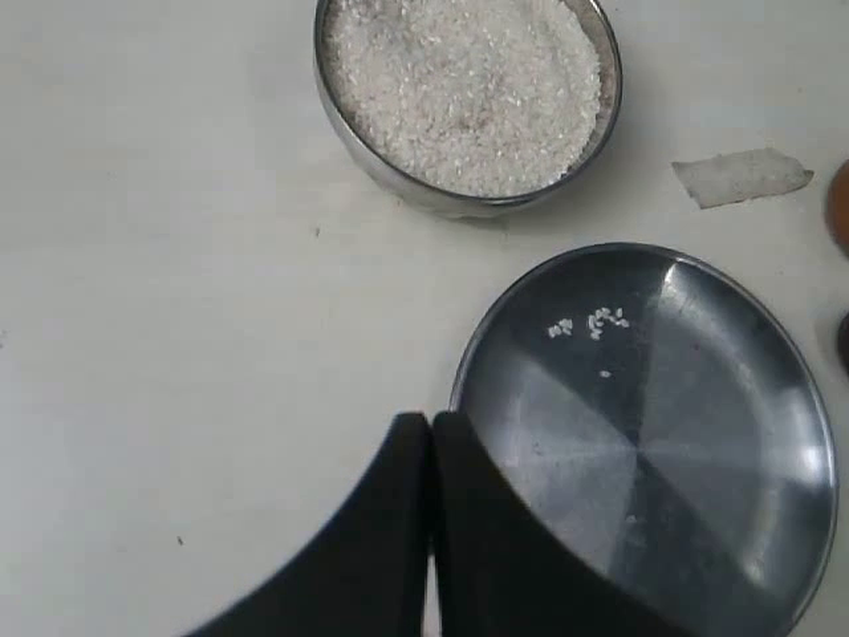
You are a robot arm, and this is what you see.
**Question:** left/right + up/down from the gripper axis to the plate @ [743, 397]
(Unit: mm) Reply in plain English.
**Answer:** It's 163 millimeters to the right and 99 millimeters down in the gripper's frame.

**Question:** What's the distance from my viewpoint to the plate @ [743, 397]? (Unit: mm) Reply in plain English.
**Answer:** About 339 millimeters.

